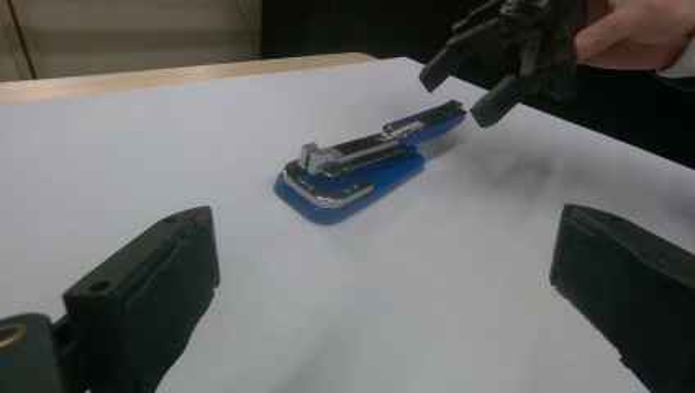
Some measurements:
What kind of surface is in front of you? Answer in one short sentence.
It is a table with a plain white top.

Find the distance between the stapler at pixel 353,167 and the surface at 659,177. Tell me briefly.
The stapler at pixel 353,167 and the surface at 659,177 are 0.412 m apart.

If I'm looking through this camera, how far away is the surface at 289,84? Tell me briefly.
Looking through the camera, the surface at 289,84 is about 0.423 m away.

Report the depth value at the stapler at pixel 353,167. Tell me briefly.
The estimated depth of the stapler at pixel 353,167 from the camera is 0.248 m.

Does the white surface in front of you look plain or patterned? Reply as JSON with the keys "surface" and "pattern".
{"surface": "white tabletop", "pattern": "plain"}

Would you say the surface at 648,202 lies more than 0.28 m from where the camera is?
yes

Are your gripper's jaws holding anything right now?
No, they're empty.

